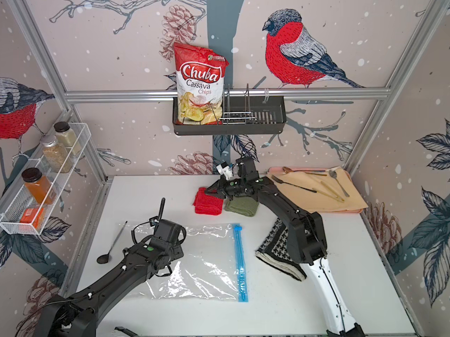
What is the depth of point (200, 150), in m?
1.198
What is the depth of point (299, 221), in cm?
68.5
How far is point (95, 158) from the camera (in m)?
1.171
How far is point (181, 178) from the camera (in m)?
1.288
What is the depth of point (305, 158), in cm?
124.0
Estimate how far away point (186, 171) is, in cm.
127.5
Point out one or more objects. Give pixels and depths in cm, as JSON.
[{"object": "pink tray", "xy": [282, 169], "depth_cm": 125.0}, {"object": "beige tongs", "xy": [337, 196], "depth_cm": 114.5}, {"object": "gold spoon", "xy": [286, 169], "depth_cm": 124.7}, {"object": "silver spoon", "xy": [332, 173], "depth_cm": 122.8}]
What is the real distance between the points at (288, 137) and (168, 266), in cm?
78.1
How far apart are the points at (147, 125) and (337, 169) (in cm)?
91.2
